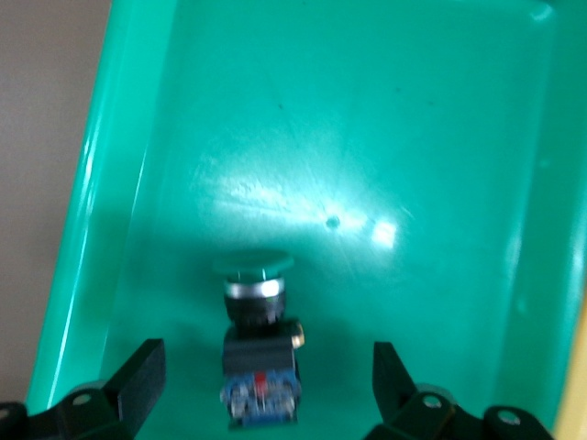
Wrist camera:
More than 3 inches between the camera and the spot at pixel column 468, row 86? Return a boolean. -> True
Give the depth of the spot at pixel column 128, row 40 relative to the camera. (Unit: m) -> 0.172 meters.
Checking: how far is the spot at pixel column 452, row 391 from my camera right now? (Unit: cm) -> I'd estimate 19.3 centimeters.
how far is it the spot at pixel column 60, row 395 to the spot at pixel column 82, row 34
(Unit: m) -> roughly 0.187 meters
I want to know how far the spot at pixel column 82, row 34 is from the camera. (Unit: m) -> 0.192 meters from the camera.
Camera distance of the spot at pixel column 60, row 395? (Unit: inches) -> 6.6 inches.
